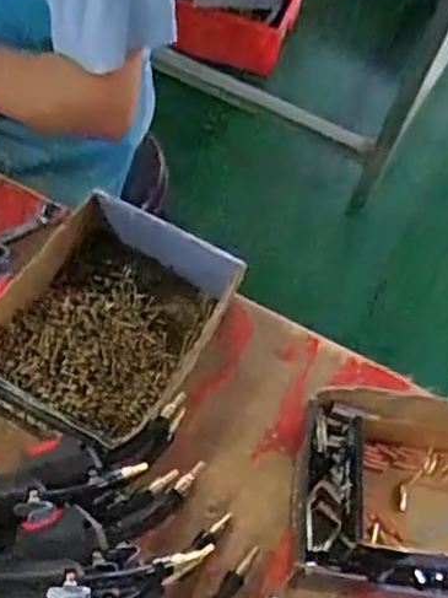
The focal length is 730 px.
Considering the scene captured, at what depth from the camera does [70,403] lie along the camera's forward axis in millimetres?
689

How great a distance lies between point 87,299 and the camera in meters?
0.771

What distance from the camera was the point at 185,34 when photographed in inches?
97.91

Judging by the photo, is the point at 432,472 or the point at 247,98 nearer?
the point at 432,472

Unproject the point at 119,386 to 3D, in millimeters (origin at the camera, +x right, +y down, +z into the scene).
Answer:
(-104, 87, 722)

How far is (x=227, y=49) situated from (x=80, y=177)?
5.279 ft

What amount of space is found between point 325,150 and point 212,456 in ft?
4.821

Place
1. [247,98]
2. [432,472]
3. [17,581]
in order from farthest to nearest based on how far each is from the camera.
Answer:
[247,98] > [432,472] > [17,581]

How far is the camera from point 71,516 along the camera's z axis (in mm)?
542

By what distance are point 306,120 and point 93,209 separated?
1.243m

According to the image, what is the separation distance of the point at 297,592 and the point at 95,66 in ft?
1.980

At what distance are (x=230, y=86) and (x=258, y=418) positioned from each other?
1405 mm

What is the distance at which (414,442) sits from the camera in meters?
0.700

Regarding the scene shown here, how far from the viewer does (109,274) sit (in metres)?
0.797

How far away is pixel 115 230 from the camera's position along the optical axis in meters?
0.811

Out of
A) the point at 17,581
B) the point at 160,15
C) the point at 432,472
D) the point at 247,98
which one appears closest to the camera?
the point at 17,581

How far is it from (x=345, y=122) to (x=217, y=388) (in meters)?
2.230

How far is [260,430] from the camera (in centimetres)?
73.0

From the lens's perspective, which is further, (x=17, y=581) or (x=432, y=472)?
(x=432, y=472)

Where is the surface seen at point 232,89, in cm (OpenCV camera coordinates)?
(1.1, -50.9, 198.0)

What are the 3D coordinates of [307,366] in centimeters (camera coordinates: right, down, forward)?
(8.6, 7.3, 78.5)

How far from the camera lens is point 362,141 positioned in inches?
78.36
